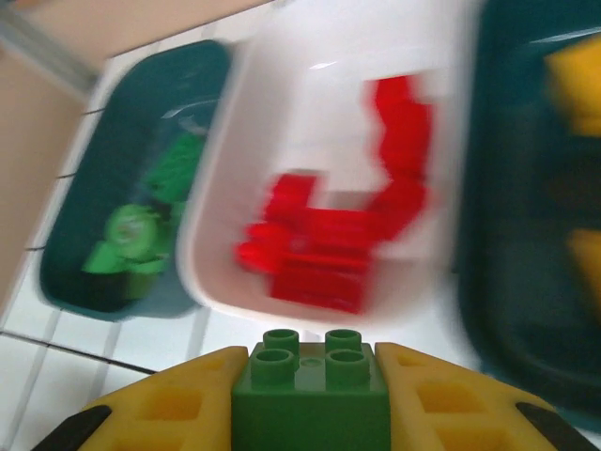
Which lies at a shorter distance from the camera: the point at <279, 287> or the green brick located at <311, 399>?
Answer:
I'd say the green brick located at <311, 399>.
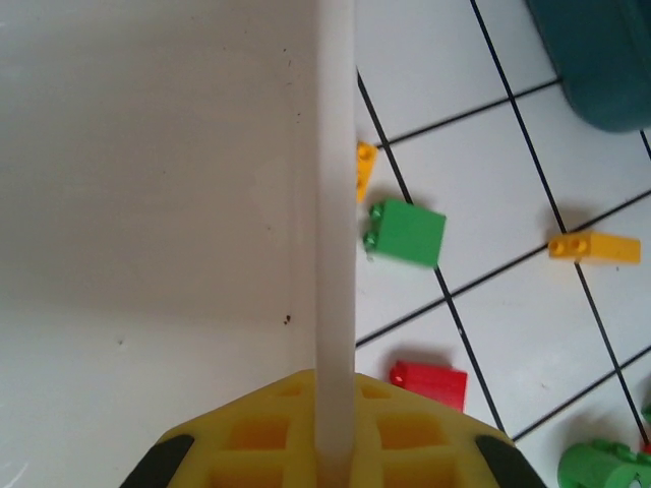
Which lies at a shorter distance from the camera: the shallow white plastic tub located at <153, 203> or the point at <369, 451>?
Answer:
I'd say the point at <369, 451>.
